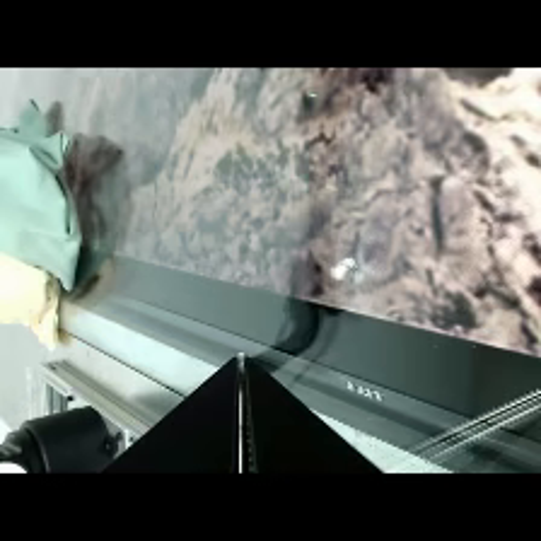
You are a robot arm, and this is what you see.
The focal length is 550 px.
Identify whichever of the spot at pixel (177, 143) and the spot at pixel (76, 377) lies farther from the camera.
The spot at pixel (76, 377)
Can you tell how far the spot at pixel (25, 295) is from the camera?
0.714 m
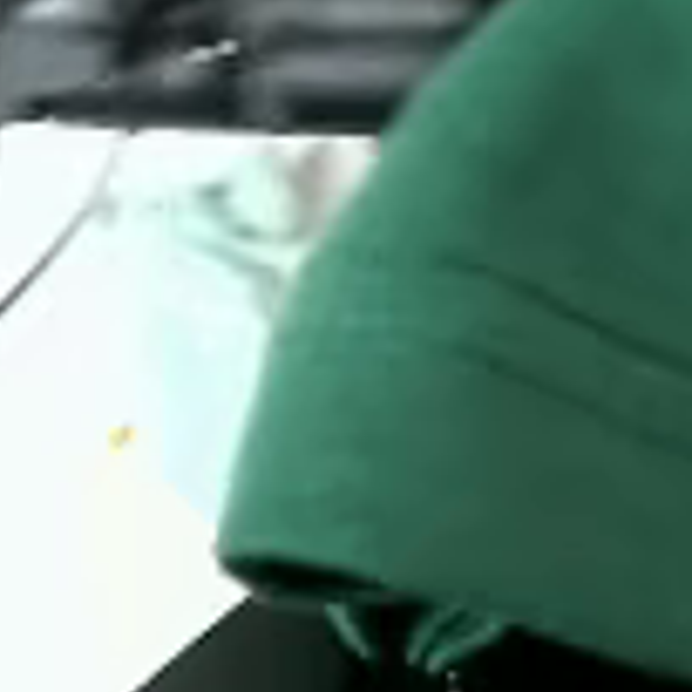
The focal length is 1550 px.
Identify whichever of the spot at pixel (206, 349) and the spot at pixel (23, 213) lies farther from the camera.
The spot at pixel (23, 213)
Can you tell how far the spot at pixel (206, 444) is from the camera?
0.800 m
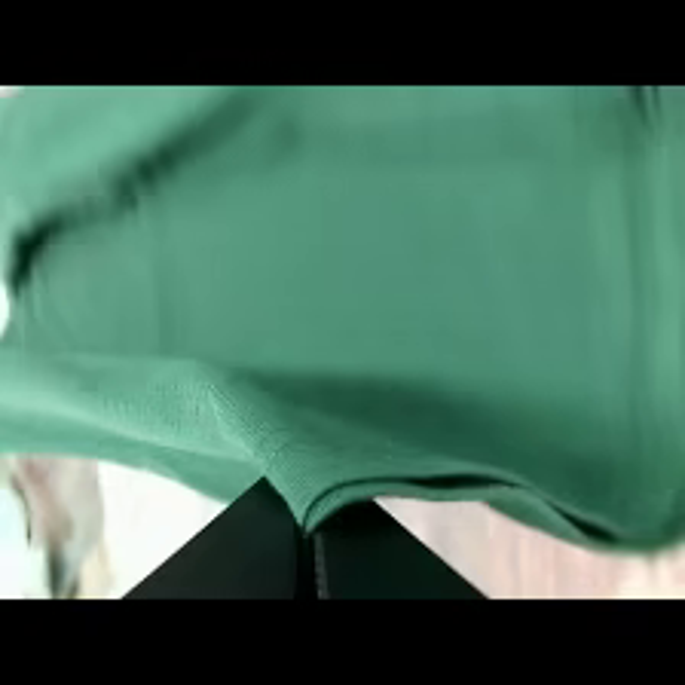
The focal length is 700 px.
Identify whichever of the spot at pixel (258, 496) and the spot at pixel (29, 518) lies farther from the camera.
The spot at pixel (29, 518)
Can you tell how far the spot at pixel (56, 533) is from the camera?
0.766 m
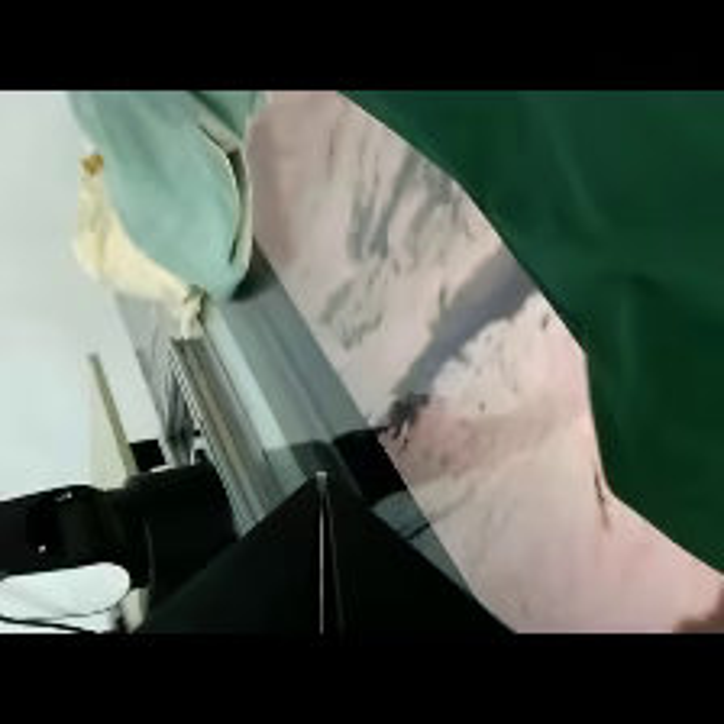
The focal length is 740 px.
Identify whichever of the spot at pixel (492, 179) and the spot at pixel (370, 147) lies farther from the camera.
The spot at pixel (370, 147)
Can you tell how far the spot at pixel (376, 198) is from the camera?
0.423 m
